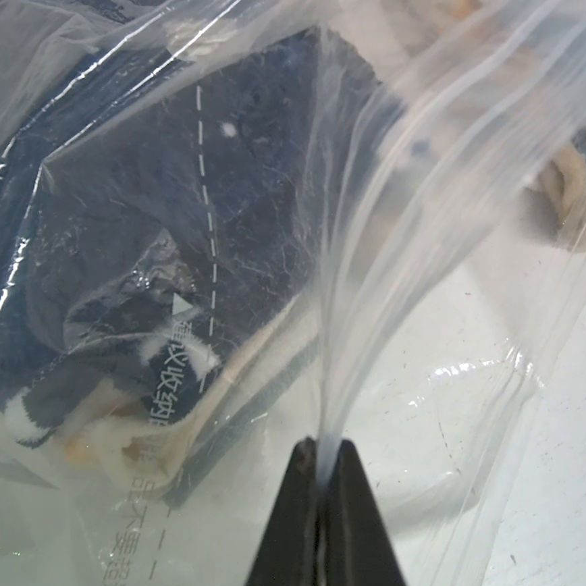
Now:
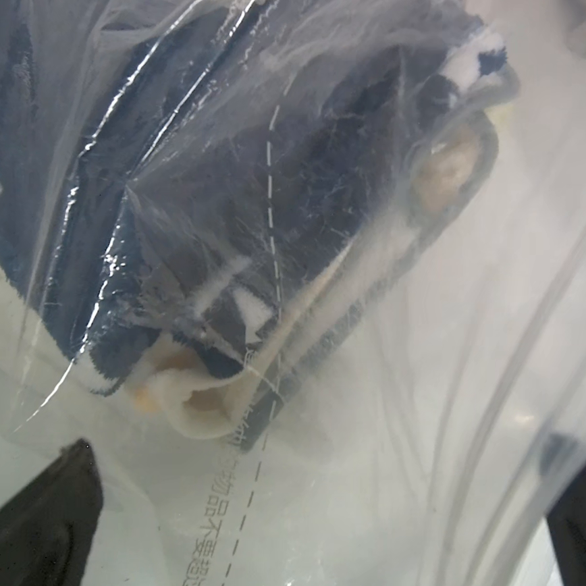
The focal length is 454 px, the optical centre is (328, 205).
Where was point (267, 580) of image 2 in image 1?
out of view
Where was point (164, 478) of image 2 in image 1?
[79, 545]
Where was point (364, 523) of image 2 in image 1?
hidden
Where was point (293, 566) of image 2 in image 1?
out of view
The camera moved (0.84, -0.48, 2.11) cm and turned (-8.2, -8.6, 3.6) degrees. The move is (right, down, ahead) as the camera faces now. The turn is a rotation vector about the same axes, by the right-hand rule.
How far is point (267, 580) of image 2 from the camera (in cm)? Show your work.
In image 1: out of view, so can't triangulate
Depth by eye: about 22.0 cm
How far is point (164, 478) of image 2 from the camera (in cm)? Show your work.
In image 1: (79, 545)
Lens distortion: small, but non-square pixels can throw off triangulation
Depth by eye: about 23.3 cm
